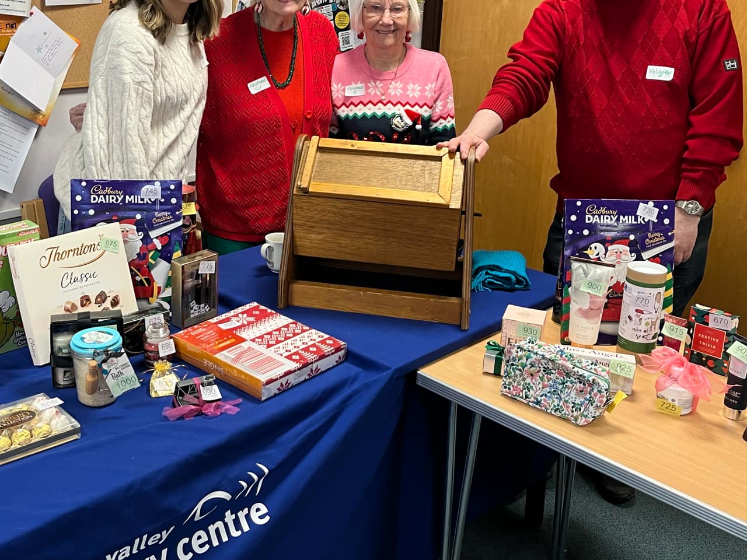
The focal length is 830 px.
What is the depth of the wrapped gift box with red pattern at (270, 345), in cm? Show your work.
Edge pixels: (173, 336), (347, 351)
Real size ≈ 35.5 cm
Size in pixels = √((347 − 173)² + (351 − 336)²) = 175 px
Depth = focal length × real size / size in pixels = 830 × 35.5 / 175 = 168.4 cm
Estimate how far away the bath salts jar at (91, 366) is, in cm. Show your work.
Edge pixels: (96, 327), (96, 407)
Real size ≈ 14.6 cm
Size in pixels = 407 − 327 = 80 px
Depth = focal length × real size / size in pixels = 830 × 14.6 / 80 = 151.5 cm
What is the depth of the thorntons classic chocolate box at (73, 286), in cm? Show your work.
Edge pixels: (18, 244), (46, 364)
Real size ≈ 24.6 cm
Size in pixels = √((46 − 18)² + (364 − 244)²) = 123 px
Depth = focal length × real size / size in pixels = 830 × 24.6 / 123 = 166.0 cm
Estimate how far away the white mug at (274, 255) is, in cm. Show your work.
Edge pixels: (277, 232), (272, 272)
Real size ≈ 10.4 cm
Size in pixels = √((277 − 272)² + (272 − 232)²) = 40 px
Depth = focal length × real size / size in pixels = 830 × 10.4 / 40 = 215.8 cm
